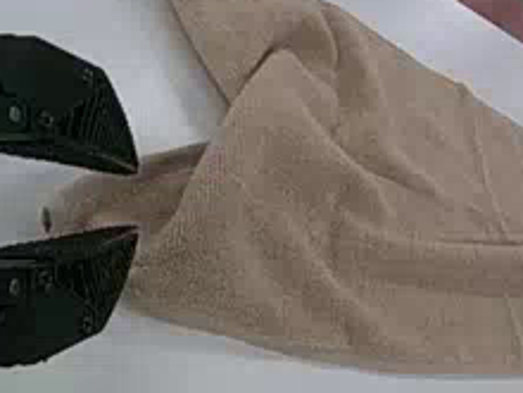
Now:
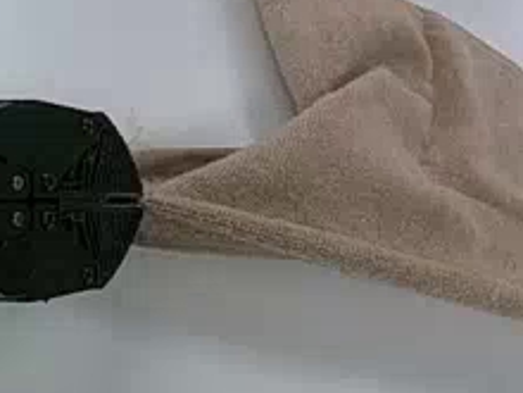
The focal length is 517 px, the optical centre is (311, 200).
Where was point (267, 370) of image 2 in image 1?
[165, 323]
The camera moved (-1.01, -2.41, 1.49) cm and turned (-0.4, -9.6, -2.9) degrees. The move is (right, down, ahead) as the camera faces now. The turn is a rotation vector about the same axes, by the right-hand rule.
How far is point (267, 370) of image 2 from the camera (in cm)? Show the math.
In image 1: (165, 323)
Lens distortion: small
Without the rotation = (165, 323) rotated by (0.4, 9.6, 2.9) degrees = (250, 310)
Shift in y = 310 - 370 = -60 px
Pixels from centre = 310 - 200 = 110 px
Depth = (focal length * move down - pixels from centre * move ahead) / shift = (517 * (-2.41) - 110 * 1.49) / (-60) = (-1245.97 - 163.9) / (-60) = -1409.87 / (-60) = 23.5 cm
